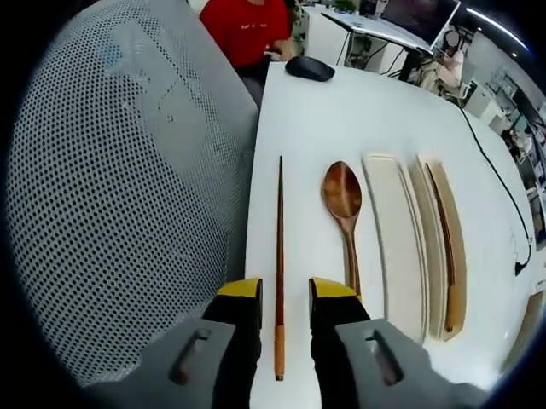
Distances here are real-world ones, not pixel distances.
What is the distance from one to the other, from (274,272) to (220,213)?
0.239ft

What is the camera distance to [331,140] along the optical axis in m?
0.215

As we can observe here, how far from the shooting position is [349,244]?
0.511 ft

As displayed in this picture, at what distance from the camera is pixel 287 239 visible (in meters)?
0.163

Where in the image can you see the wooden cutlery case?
[450,246]

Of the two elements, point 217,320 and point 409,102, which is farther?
point 409,102

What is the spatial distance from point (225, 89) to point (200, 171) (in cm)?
10.8

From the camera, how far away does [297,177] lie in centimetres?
19.2

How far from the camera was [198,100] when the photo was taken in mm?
135

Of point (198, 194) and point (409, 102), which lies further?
point (409, 102)

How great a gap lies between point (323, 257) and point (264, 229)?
0.061 metres

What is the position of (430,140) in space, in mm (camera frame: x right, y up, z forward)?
(264, 105, 227)

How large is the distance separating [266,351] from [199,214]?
13.5cm

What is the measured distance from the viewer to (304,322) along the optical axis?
0.425ft

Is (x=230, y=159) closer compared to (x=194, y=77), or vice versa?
(x=194, y=77)

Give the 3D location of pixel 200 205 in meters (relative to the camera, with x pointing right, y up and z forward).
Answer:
(-0.067, -0.005, 0.139)

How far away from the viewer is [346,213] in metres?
0.164

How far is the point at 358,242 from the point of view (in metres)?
0.160
